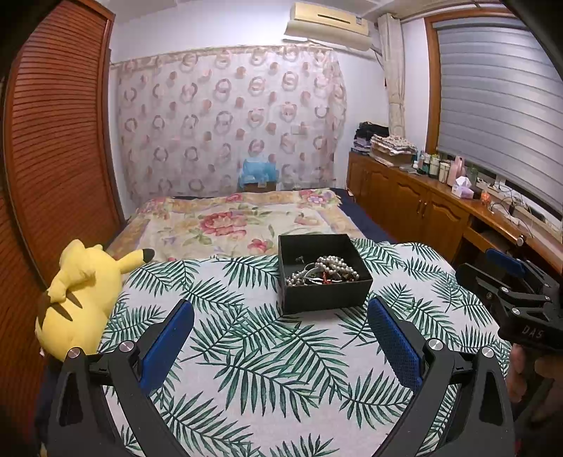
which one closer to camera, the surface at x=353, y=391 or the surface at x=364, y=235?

The surface at x=353, y=391.

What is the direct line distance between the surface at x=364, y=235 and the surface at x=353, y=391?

About 0.96 m.

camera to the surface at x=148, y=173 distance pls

About 1.81 m.

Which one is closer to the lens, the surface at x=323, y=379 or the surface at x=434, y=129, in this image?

The surface at x=323, y=379.

